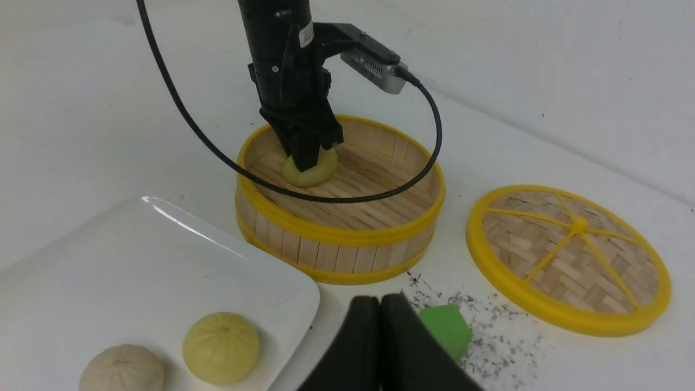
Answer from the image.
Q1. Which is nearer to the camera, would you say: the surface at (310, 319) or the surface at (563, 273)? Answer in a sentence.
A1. Of the surface at (310, 319) and the surface at (563, 273), the camera is closer to the surface at (310, 319).

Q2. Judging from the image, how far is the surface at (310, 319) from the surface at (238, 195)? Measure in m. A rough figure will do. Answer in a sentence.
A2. distance from the surface at (310, 319) to the surface at (238, 195) is roughly 0.16 m

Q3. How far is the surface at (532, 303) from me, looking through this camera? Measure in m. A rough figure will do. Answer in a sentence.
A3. From the viewpoint of this photo, the surface at (532, 303) is 0.48 m away.

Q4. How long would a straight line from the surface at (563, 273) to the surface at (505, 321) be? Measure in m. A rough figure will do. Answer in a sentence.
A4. The surface at (563, 273) and the surface at (505, 321) sit about 0.08 m from each other.

